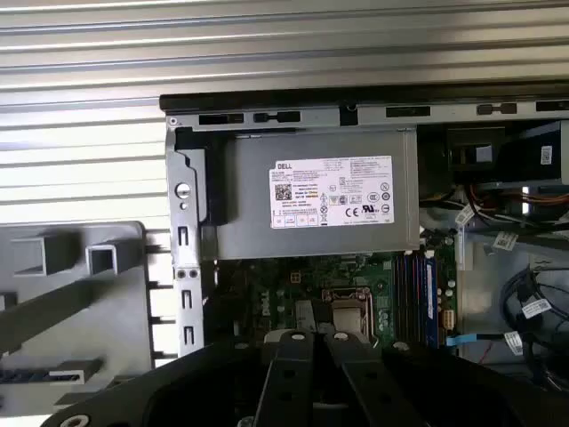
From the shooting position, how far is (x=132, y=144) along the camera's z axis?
1.224ft

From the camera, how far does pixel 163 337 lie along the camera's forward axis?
0.385 m

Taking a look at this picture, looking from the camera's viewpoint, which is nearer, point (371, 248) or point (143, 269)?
point (371, 248)

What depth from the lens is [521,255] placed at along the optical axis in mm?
385

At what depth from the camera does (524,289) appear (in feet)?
1.221

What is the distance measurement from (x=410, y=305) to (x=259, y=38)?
319mm

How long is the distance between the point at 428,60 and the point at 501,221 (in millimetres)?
185

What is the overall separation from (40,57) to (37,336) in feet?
0.980

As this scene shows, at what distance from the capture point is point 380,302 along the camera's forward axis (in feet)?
1.216

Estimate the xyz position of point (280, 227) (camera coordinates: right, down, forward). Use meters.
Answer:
(-0.003, 0.006, 0.223)

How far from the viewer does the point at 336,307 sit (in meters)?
0.366

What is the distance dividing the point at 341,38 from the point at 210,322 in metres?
0.308

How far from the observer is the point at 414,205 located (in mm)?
223

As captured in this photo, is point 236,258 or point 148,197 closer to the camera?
point 236,258

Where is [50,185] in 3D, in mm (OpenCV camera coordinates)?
(-254, -34, 377)

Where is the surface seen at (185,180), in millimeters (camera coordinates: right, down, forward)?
(-59, -22, 206)

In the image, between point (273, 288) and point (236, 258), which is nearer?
point (236, 258)

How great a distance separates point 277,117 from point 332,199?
0.198ft

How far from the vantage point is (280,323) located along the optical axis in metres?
0.363

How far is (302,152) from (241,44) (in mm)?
209

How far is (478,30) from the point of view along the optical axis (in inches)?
14.28
